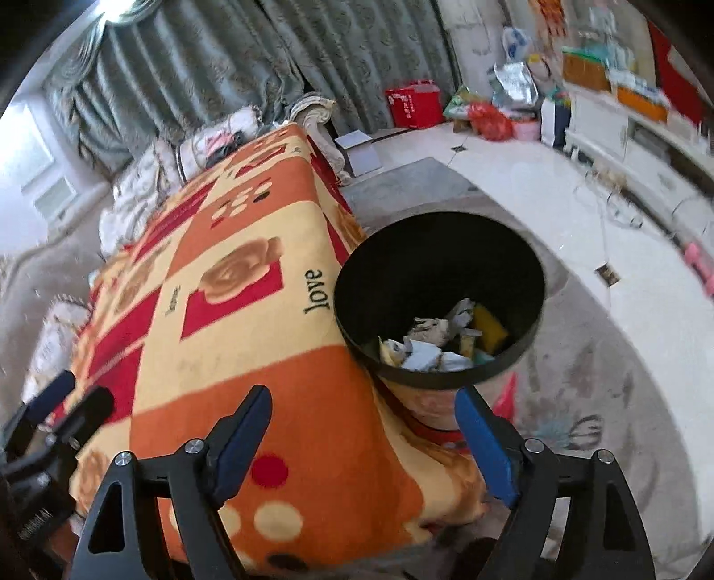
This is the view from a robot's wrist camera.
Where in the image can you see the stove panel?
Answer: not in frame
What's the camera's distance to pixel (516, 437)? Report lengths in mm. Digits only.
Answer: 73
Could you check if pixel (501, 201) is closer to the camera than 770 millimetres? Return a boolean.
Answer: false
